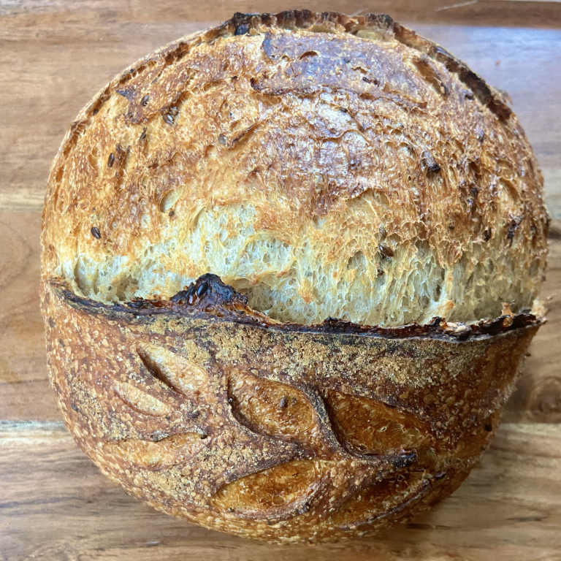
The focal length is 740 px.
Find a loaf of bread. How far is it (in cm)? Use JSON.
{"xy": [293, 273], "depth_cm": 31.1}
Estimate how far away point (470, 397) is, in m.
0.318
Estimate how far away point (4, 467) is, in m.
0.411
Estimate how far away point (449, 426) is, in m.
0.315
